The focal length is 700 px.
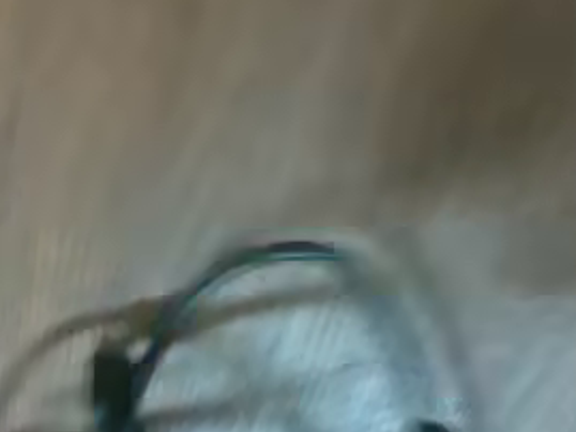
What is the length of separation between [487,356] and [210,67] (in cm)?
7.4

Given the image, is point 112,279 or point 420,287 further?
point 112,279

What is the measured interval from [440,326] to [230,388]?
5.0 centimetres

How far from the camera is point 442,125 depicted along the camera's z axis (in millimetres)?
117

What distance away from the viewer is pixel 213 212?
0.463 feet

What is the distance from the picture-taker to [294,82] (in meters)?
0.126

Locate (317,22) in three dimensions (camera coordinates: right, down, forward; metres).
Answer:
(0.005, -0.034, 0.121)

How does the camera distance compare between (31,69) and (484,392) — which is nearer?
(484,392)

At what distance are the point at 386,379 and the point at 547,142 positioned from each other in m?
0.055

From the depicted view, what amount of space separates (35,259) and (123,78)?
53mm

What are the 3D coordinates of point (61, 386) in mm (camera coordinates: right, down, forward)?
(-57, 42, 174)

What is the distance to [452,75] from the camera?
0.114 metres

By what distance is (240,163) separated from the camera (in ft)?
0.443

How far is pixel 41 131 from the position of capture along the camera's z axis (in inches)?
6.05

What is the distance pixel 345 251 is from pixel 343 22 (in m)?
0.042

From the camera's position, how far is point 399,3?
11.4 centimetres

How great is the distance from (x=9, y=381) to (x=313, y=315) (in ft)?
0.303

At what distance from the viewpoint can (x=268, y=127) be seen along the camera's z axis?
130 millimetres

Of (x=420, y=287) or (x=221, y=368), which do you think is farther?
(x=221, y=368)

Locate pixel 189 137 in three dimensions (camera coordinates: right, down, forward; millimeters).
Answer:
(-20, -16, 138)

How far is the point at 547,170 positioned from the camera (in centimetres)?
11.2
